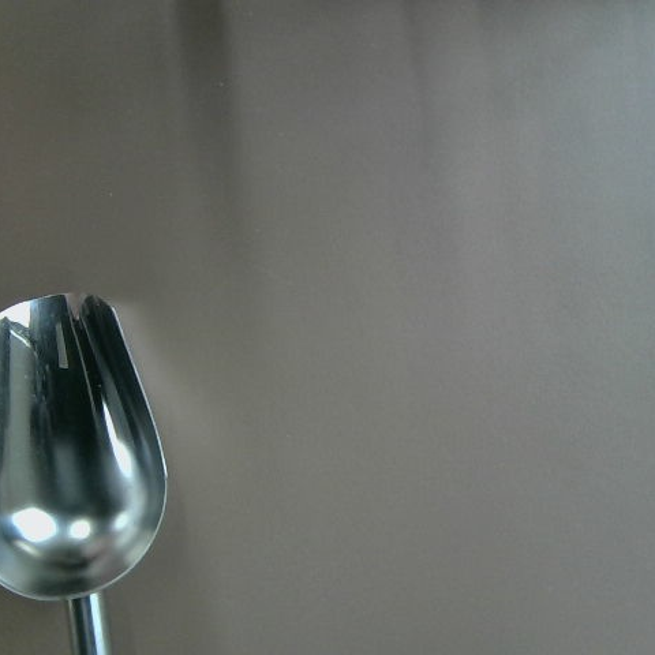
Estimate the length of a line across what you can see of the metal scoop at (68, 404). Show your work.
Physical size ≈ 14.5 cm
Edges: (55, 599), (76, 296)
Size in pixels = √((76 - 55)² + (599 - 296)²) = 304 px
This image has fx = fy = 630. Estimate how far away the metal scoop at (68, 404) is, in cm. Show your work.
Depth = focal length × physical size / size in pixels = 630 × 14.5 / 304 = 30.0 cm
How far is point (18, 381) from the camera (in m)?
0.309
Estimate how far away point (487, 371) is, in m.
0.349
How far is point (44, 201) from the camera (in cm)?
32.9
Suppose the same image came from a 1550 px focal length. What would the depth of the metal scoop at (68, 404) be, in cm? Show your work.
Depth = focal length × physical size / size in pixels = 1550 × 14.5 / 304 = 73.9 cm
